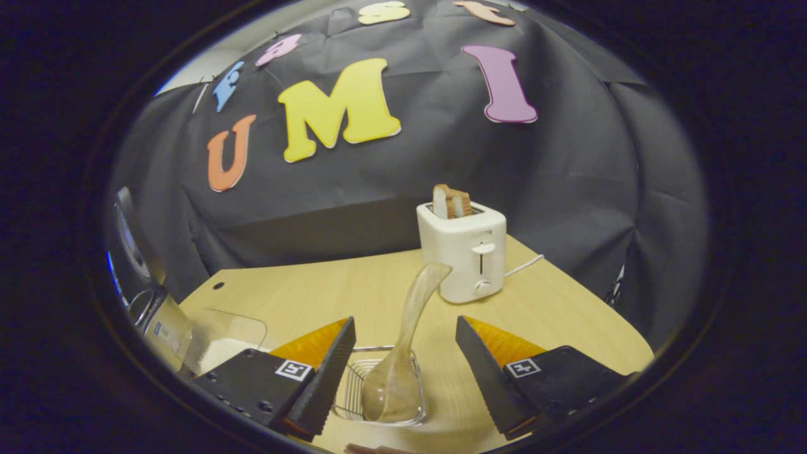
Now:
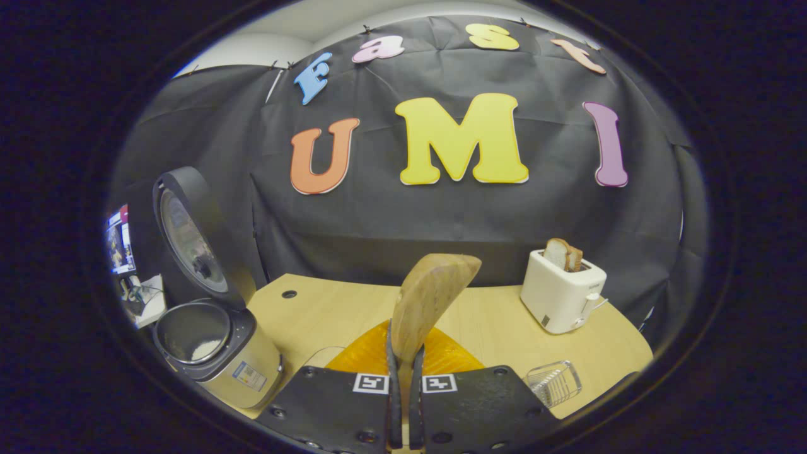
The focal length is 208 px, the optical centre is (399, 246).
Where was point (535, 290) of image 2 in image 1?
[427, 249]
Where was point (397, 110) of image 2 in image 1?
[279, 98]
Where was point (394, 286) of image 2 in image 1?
[303, 264]
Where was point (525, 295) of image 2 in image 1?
[424, 257]
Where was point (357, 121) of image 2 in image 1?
[253, 116]
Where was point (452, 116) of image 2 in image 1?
[323, 91]
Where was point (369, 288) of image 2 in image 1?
[279, 269]
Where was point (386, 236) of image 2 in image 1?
[281, 215]
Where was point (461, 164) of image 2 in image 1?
[332, 131]
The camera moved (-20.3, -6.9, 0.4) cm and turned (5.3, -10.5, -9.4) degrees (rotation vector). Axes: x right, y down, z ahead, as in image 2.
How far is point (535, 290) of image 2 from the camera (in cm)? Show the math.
Same point in image 1: (427, 249)
Lens distortion: too large to triangulate
Estimated depth ≈ 42.5 cm
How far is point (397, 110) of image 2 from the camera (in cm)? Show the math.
Same point in image 1: (279, 98)
Lens distortion: too large to triangulate
Estimated depth ≈ 52.8 cm
